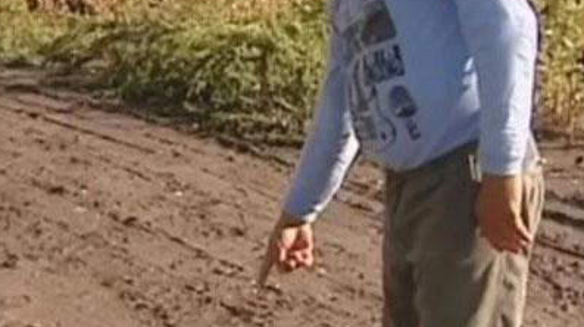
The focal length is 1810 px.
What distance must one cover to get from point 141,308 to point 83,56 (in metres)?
8.71

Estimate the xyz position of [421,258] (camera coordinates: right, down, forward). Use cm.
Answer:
(28, 20, 392)

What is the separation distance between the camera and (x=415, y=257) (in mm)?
3948

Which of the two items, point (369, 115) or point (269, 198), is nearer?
point (369, 115)

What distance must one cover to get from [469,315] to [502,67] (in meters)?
0.59

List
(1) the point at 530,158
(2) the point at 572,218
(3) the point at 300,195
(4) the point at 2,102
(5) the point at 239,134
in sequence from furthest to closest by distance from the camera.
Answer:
(4) the point at 2,102 > (5) the point at 239,134 > (2) the point at 572,218 > (3) the point at 300,195 > (1) the point at 530,158

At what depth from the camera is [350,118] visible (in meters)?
4.16

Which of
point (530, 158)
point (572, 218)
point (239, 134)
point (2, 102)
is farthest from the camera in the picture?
point (2, 102)

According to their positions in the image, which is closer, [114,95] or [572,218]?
[572,218]

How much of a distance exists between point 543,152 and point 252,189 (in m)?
1.75

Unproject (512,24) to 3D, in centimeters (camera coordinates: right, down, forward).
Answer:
(43, -27, 360)

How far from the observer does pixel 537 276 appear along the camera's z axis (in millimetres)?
7894

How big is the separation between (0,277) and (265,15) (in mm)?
6145

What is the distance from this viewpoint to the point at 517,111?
11.8 ft

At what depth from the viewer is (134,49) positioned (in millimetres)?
14494

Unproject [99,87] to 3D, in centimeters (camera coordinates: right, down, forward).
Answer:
(-159, -63, 1489)

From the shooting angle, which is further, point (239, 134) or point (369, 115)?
point (239, 134)

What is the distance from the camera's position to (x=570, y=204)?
9.33 meters

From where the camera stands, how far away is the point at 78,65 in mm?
16003

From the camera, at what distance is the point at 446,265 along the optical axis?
3872mm

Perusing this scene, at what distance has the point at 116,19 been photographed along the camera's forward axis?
15870 millimetres

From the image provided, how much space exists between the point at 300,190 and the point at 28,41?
1364 cm

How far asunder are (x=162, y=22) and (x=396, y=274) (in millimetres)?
10742
